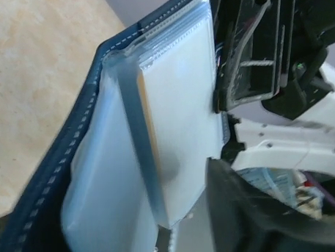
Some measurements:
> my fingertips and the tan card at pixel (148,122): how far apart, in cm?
3.7
